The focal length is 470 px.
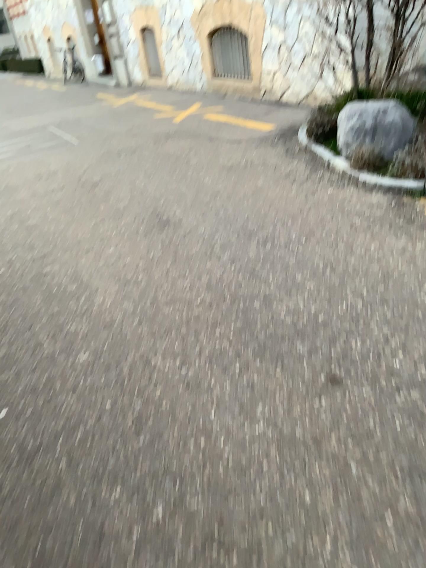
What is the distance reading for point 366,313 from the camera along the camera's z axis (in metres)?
2.13

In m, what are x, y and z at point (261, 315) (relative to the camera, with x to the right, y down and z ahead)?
(0.24, 0.18, 2.26)

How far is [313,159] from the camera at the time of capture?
13.6 ft

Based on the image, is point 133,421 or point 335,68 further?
point 335,68

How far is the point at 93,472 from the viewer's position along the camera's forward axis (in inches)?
64.6

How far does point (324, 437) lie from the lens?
5.20 ft

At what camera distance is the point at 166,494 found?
1.50 metres

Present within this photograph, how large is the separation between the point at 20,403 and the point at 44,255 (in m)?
1.56

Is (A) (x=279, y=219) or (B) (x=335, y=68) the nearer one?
(A) (x=279, y=219)

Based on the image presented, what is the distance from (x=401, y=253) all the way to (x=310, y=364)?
0.97 meters

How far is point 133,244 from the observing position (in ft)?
10.6

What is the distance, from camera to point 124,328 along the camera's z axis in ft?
7.81

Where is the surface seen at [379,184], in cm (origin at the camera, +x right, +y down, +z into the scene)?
(117, -65, 330)

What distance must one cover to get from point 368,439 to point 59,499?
1.04 meters

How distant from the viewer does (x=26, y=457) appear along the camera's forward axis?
1.76 meters

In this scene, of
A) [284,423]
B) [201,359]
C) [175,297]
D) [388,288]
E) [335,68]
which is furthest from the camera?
[335,68]

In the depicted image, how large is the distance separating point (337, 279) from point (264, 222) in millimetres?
909

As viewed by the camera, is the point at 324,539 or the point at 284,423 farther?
the point at 284,423

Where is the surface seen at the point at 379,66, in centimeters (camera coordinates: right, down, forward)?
(147, -186, 417)

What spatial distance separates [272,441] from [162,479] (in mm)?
390

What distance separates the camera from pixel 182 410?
1813mm

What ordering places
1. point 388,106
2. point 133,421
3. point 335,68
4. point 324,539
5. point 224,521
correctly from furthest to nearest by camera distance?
point 335,68 → point 388,106 → point 133,421 → point 224,521 → point 324,539

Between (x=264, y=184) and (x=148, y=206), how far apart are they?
954 millimetres
